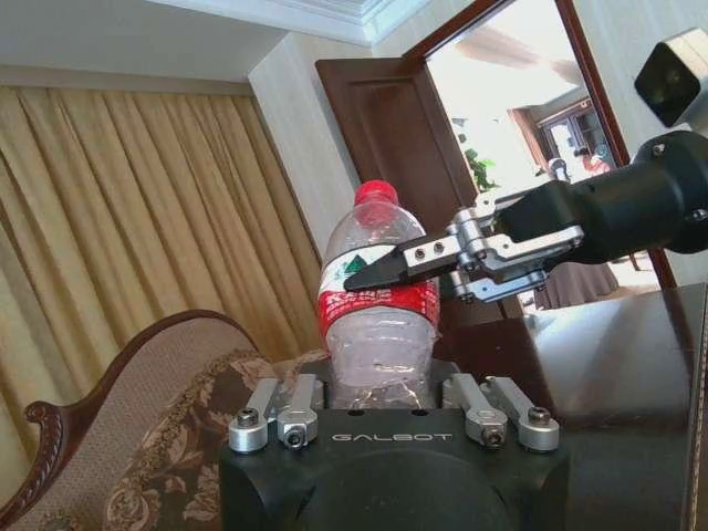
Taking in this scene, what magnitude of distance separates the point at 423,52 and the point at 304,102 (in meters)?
0.845

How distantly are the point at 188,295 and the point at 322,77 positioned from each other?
4.429ft

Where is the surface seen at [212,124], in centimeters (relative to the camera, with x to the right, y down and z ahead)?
(-92.0, -95.1, 281.0)

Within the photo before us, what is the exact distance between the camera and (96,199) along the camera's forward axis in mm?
2182

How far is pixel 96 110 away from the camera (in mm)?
2293

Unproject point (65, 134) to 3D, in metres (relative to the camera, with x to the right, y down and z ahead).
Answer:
(-1.441, -0.683, 2.155)

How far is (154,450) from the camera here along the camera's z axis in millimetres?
1331

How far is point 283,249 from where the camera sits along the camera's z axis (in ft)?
9.651

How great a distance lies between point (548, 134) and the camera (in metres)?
2.714

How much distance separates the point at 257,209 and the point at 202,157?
1.516 ft

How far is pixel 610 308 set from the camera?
69.8 cm

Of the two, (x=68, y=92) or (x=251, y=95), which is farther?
(x=251, y=95)

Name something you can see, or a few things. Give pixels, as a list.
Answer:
- bottle [376,300]

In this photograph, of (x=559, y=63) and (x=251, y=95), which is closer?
(x=559, y=63)

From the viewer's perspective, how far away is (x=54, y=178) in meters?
2.063

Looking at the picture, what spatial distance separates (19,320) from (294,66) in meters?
1.753

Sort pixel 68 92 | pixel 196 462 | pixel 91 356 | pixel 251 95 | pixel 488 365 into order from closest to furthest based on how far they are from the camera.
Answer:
pixel 488 365 < pixel 196 462 < pixel 91 356 < pixel 68 92 < pixel 251 95

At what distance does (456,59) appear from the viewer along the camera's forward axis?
8.815 feet
